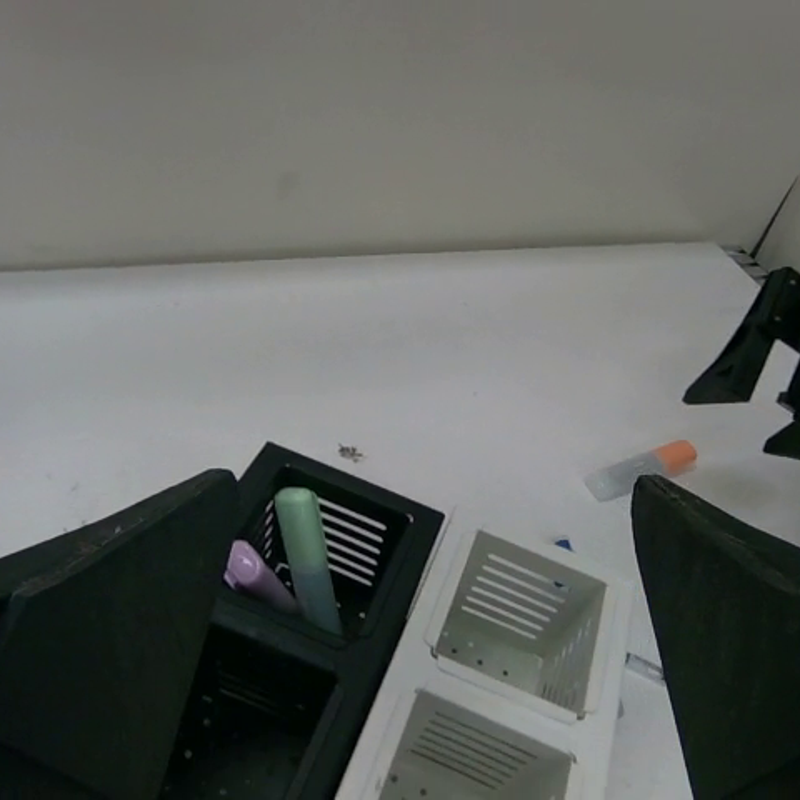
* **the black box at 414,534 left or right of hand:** left
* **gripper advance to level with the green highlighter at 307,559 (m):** 0.076
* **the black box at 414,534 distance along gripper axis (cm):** 8.3
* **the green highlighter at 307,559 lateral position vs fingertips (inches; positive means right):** -2.9
